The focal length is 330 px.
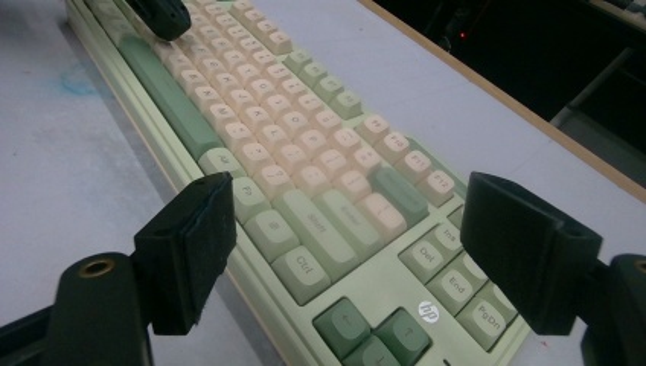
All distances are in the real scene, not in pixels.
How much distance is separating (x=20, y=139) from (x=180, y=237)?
0.590ft

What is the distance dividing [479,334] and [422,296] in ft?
0.094

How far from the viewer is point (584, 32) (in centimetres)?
130.6

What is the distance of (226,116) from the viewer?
0.194 meters

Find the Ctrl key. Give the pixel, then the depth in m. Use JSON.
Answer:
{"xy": [303, 269], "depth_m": 0.144}

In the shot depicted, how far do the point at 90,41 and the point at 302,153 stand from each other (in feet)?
0.571

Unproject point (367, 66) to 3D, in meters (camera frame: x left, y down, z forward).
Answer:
(-0.051, -0.129, 0.367)

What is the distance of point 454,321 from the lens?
0.152 m

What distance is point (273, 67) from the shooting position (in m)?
0.238

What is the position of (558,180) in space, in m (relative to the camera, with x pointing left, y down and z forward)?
(-0.230, -0.002, 0.320)

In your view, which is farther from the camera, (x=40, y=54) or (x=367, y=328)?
(x=40, y=54)

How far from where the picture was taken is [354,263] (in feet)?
0.512

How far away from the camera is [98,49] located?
0.222 metres

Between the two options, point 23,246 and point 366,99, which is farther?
point 366,99

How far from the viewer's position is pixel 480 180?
92 mm

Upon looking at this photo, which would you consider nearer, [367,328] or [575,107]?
[367,328]

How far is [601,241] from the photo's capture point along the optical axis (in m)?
0.065

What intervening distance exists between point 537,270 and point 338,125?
0.156 metres
